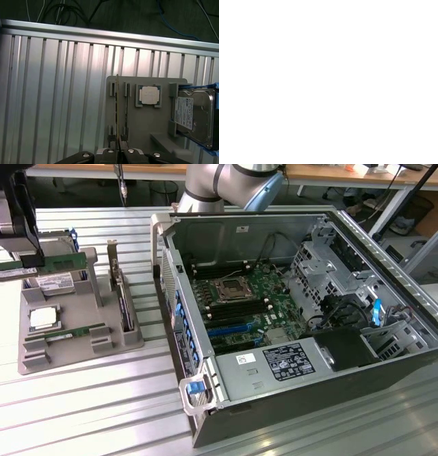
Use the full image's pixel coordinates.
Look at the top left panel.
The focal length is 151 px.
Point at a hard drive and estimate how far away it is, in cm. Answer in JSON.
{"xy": [192, 114], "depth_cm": 28.7}
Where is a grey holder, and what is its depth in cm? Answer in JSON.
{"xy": [148, 127], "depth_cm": 37.9}
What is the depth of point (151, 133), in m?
0.377
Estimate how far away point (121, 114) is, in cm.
37.6
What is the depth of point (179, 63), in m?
0.387
